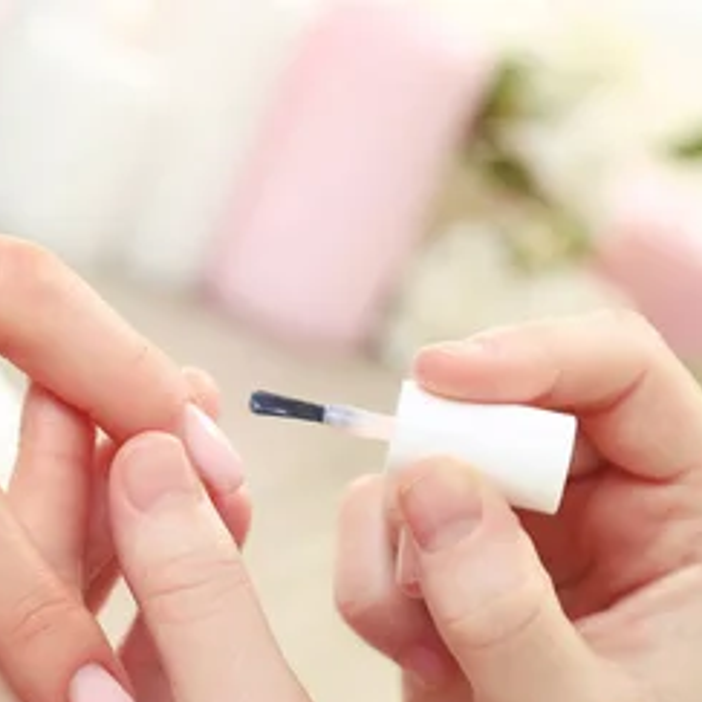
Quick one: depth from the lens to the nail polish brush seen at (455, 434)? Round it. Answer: Around 52 cm.
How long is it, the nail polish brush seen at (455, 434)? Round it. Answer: Estimated 6 cm.
